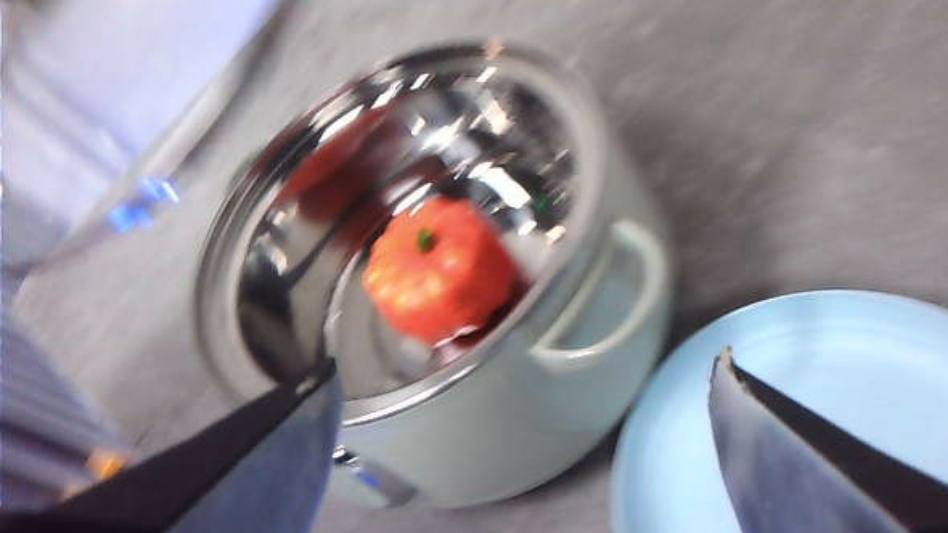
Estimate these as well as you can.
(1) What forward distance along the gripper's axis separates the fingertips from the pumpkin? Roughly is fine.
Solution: 22 centimetres.
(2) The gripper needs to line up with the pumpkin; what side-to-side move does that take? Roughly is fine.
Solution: Left: 5 centimetres.
